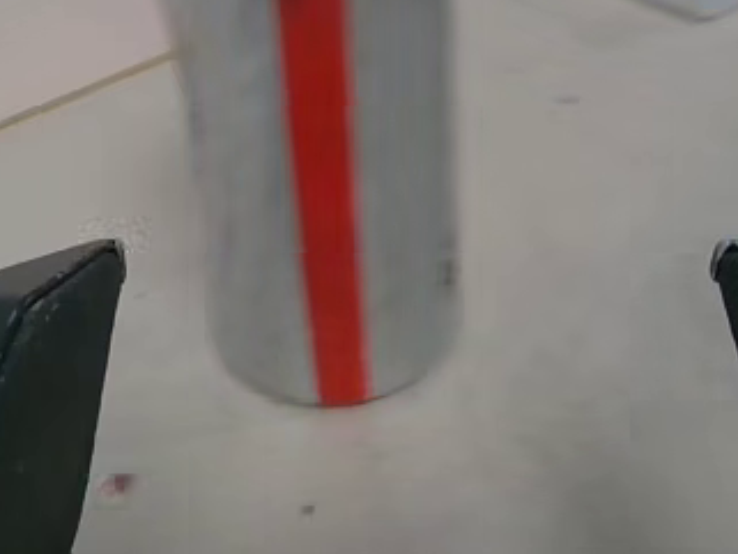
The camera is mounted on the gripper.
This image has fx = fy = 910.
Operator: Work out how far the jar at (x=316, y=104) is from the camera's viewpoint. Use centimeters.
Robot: roughly 12.6 cm
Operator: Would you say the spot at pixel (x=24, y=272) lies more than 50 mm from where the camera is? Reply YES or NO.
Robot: YES
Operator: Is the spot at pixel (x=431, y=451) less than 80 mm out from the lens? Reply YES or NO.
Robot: NO
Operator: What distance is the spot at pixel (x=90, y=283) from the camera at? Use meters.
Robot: roughly 0.091 m
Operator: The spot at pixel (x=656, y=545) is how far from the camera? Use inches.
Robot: roughly 5.7 in
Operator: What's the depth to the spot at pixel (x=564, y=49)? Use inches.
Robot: roughly 10.2 in
